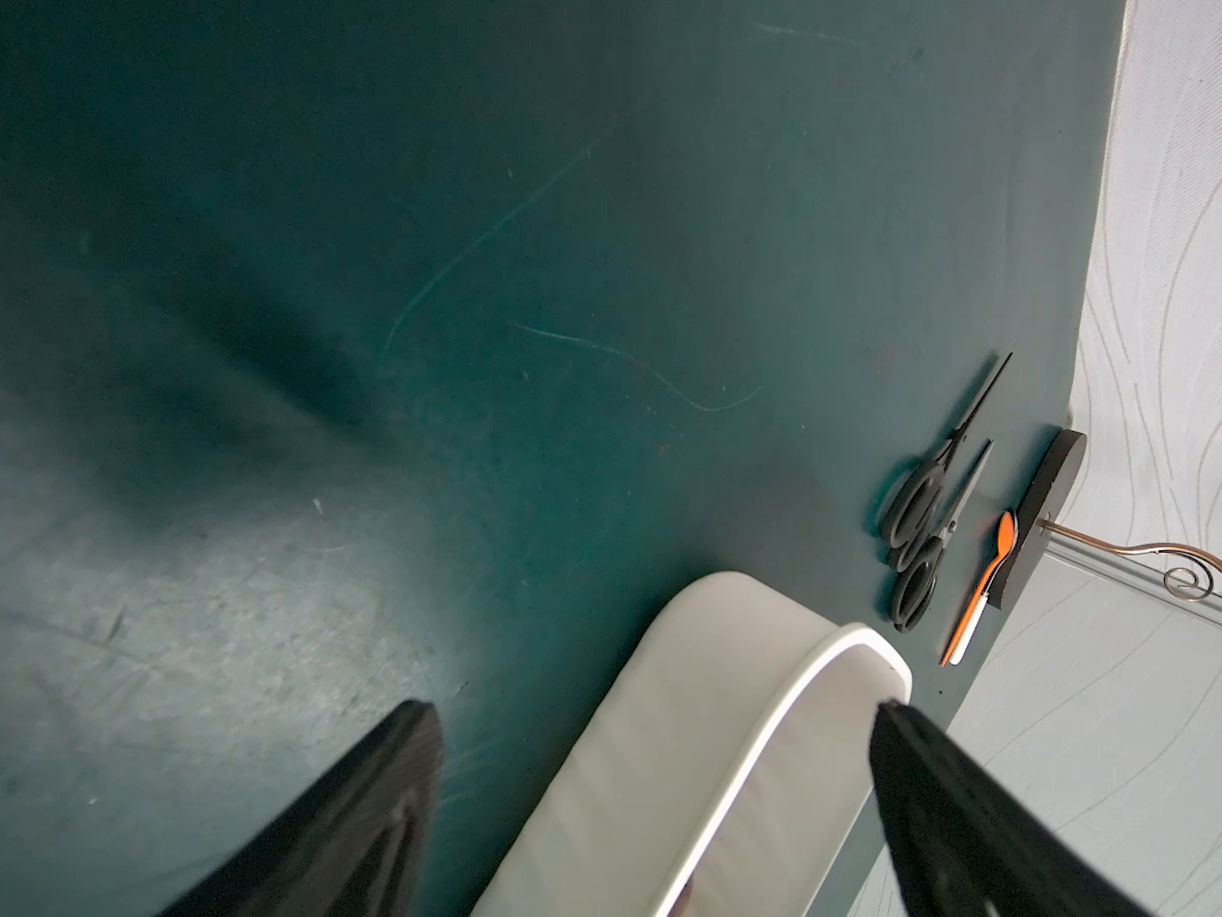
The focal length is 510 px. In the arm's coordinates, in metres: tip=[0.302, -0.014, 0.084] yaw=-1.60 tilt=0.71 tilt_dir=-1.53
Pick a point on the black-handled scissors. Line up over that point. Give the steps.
Black-handled scissors: pixel (917, 575)
Going straight down, the gripper lands at: (490, 547)
Offset right in the image ≈ 0.325 m
Offset up in the image ≈ -0.169 m
Image right, in the arm's axes = (cos(yaw), sin(yaw)) = (cos(-1.60), sin(-1.60)) = (-0.029, -1.000)
Image up, in the arm's axes = (-sin(yaw), cos(yaw)) = (1.000, -0.029)
Move = offset right × image right + offset up × image up = 0.325 × (-0.029, -1.000) + (-0.169) × (1.000, -0.029) = (-0.178, -0.320) m
New position = tip + move = (0.302, -0.014) + (-0.178, -0.320) = (0.124, -0.334) m
Length of the move = √((-0.178)² + (-0.320)²) = 0.366 m
Already lined up (within 0.02 m)? 0.366 ≥ 0.02, so no
